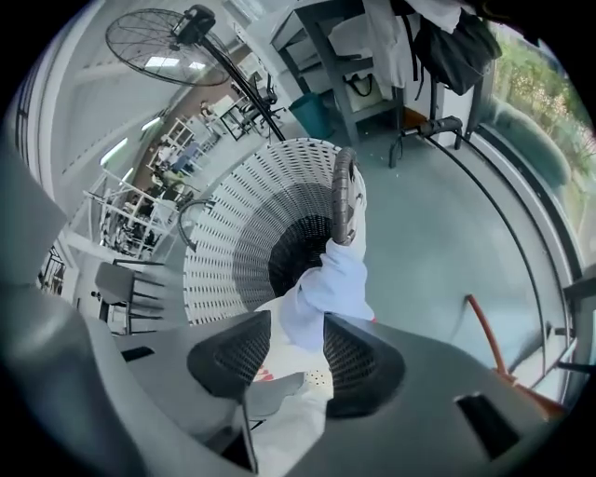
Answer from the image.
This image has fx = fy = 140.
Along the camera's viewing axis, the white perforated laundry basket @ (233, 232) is 15.7 in out.
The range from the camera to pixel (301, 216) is 20.6 in.
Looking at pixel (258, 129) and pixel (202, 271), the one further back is pixel (258, 129).
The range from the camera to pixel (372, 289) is 16.9 in.
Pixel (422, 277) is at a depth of 14.3 in.
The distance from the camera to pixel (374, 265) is 17.9 in.
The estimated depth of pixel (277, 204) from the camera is 18.1 in.
